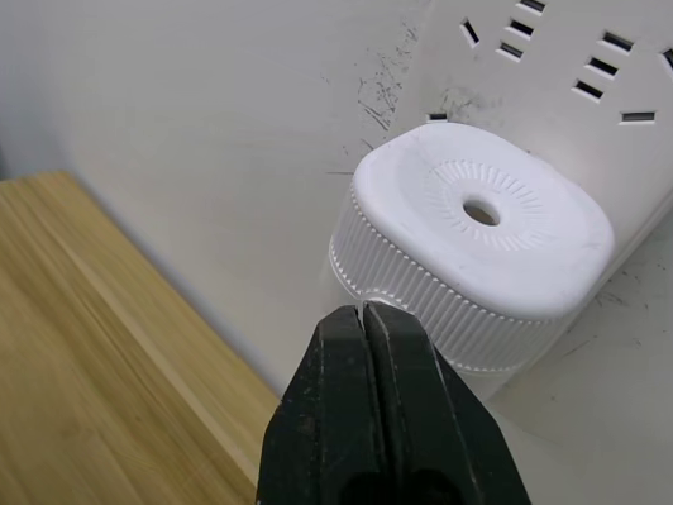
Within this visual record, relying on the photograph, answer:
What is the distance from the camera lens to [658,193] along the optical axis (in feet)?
0.408

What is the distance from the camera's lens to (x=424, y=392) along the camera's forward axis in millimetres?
66

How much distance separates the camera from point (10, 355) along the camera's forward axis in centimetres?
33.7

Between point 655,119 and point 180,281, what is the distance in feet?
1.348

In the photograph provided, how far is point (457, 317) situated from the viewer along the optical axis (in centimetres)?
9.6

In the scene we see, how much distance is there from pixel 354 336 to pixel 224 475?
0.884ft

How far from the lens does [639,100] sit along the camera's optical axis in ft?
0.395

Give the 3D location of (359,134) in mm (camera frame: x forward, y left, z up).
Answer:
(229, -11, 54)

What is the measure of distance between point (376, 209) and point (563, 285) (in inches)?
1.60

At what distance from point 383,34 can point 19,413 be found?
0.312 m

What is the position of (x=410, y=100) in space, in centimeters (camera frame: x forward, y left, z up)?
(16.1, -2.4, 4.9)

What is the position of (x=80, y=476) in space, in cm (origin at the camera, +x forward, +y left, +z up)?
(28.4, 15.4, -13.4)

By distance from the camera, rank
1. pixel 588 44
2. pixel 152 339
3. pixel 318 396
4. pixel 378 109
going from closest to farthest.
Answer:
pixel 318 396 → pixel 588 44 → pixel 378 109 → pixel 152 339

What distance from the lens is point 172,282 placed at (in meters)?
0.468

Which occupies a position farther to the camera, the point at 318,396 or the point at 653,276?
the point at 653,276

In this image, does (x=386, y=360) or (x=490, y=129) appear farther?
(x=490, y=129)

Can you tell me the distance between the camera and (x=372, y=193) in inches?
4.10

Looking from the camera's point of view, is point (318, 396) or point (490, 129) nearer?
point (318, 396)

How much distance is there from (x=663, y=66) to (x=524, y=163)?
1.42 inches

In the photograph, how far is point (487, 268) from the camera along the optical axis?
0.097 meters

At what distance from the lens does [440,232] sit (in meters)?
0.102

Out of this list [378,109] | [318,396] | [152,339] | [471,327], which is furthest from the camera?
[152,339]
